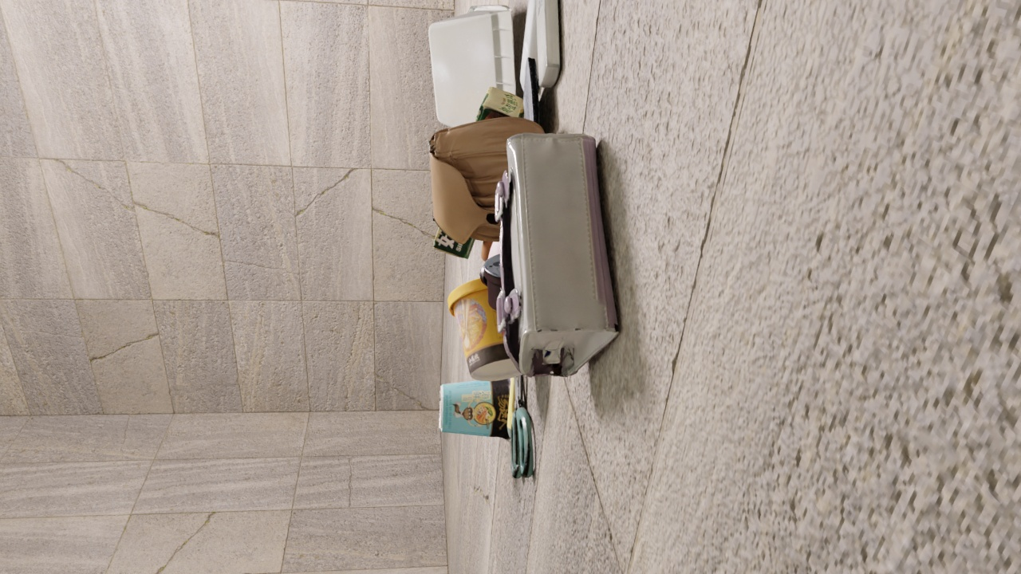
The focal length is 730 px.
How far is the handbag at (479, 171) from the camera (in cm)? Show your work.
Edges: (486, 118), (486, 242)
Actual size ≈ 15.5 cm
Size in pixels = 242 - 118 = 124 px
Depth = focal length * actual size / size in pixels = 730 * 15.5 / 124 = 91.2 cm
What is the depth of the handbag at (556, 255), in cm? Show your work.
Edges: (557, 133), (556, 376)
Actual size ≈ 23.0 cm
Size in pixels = sqrt((557 - 556)^2 + (376 - 133)^2) = 243 px
Depth = focal length * actual size / size in pixels = 730 * 23.0 / 243 = 69.1 cm
